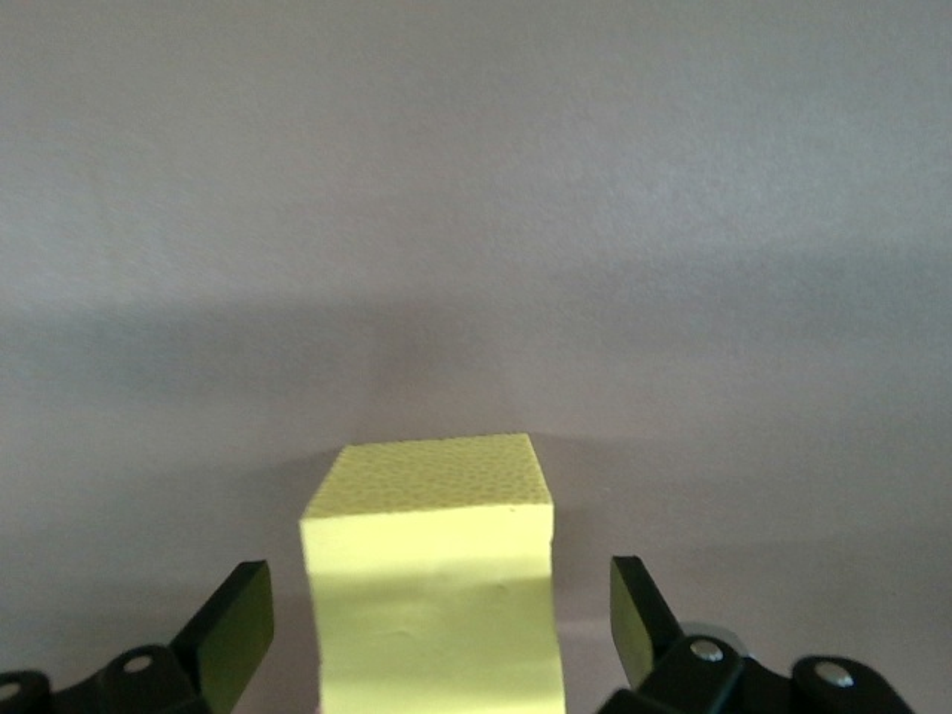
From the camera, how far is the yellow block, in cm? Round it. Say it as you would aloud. Thirteen centimetres
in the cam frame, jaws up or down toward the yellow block Up
